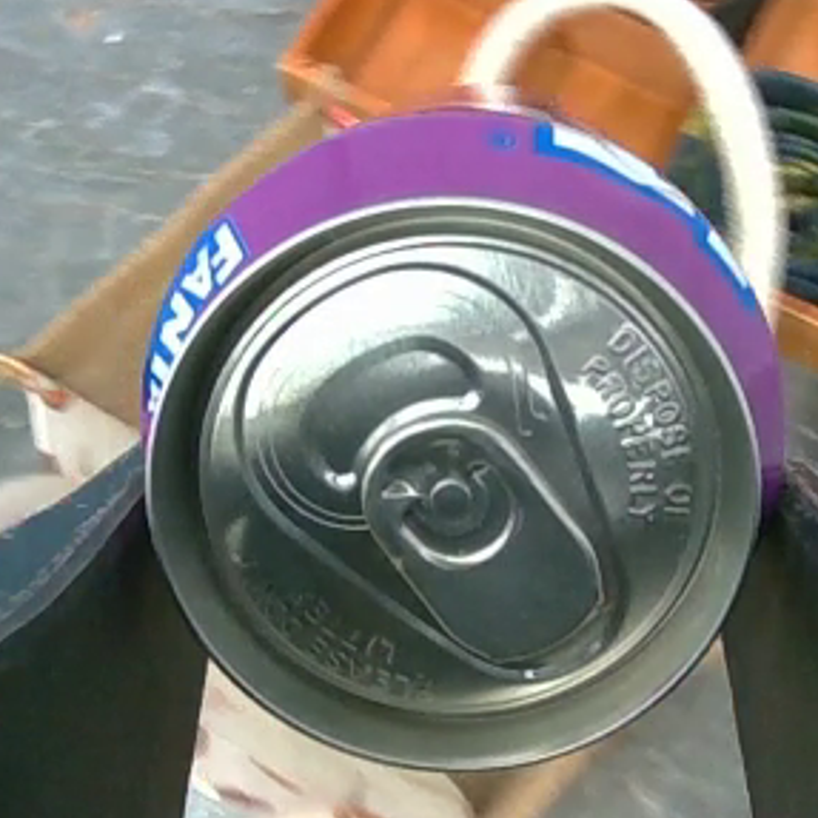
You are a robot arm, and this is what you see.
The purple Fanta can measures 6.2 centimeters across.
